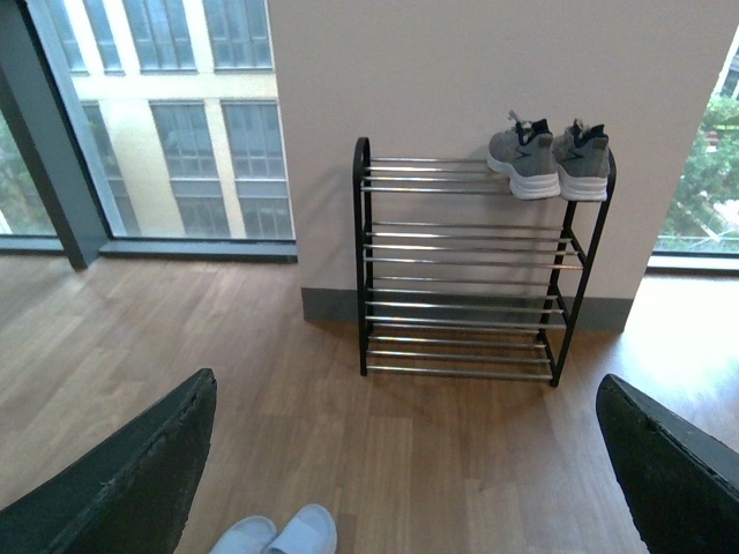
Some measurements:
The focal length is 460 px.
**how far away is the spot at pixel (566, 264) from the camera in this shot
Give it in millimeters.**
About 1113 mm.

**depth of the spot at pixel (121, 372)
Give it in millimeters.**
About 1168 mm.

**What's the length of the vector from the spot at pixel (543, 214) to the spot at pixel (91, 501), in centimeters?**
About 107.1 cm.

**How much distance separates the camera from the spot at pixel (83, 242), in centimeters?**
About 158.8 cm.

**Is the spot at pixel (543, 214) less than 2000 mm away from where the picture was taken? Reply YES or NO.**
YES.

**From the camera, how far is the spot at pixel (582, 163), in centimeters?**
About 75.7 cm.

